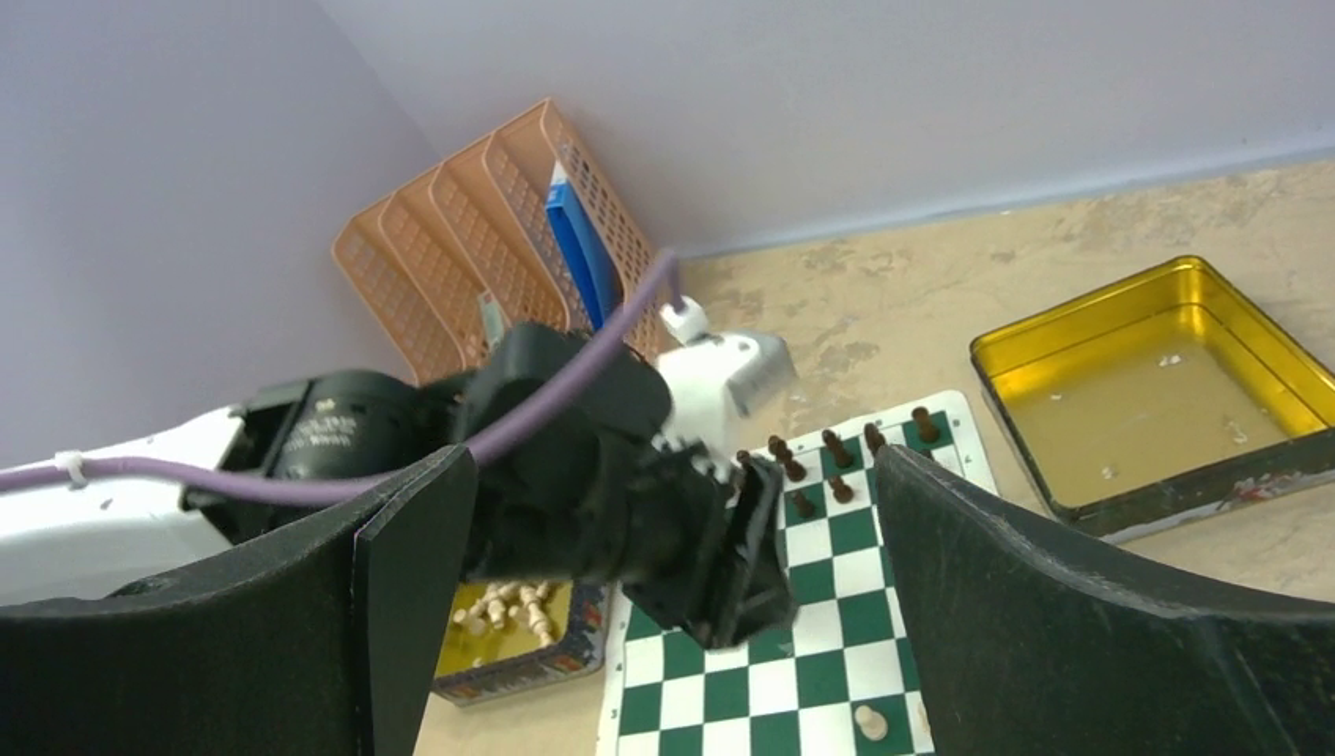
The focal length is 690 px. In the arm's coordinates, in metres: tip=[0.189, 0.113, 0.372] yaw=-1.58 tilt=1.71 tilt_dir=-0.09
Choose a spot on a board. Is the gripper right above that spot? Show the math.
Board: pixel (756, 693)
Spot straight below the gripper: below the picture
Error right in the picture ~ -0.135 m
Error up in the picture ~ 0.116 m
Picture right, in the arm's axes = (cos(yaw), sin(yaw)) = (cos(-1.58), sin(-1.58)) = (-0.009, -1.000)
Picture up, in the arm's axes = (-sin(yaw), cos(yaw)) = (1.000, -0.009)
Move = error right * picture right + error up * picture up = -0.135 * (-0.009, -1.000) + 0.116 * (1.000, -0.009) = (0.117, 0.134) m
Goal = tip + move = (0.189, 0.113) + (0.117, 0.134) = (0.306, 0.247) m
Distance to move = sqrt(0.117**2 + 0.134**2) = 0.178 m
Lined up (within 0.02 m)? 0.178 >= 0.02, so no
